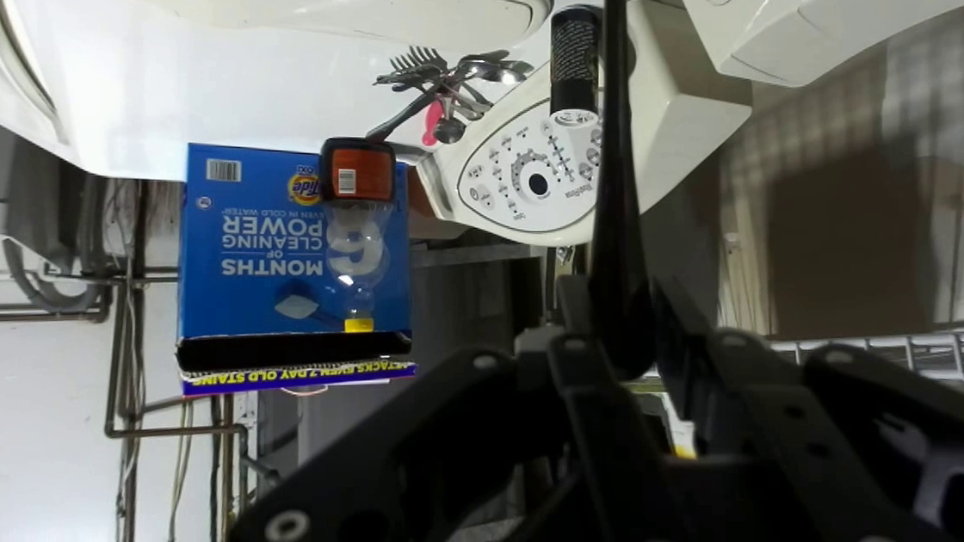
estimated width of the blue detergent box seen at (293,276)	11.4 in
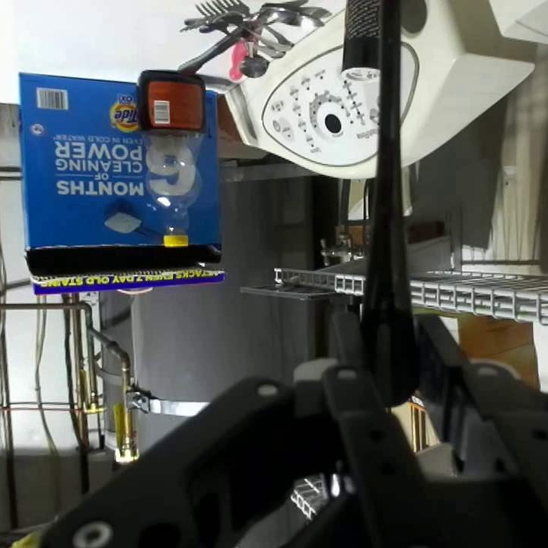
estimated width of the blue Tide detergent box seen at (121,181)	11.3 in
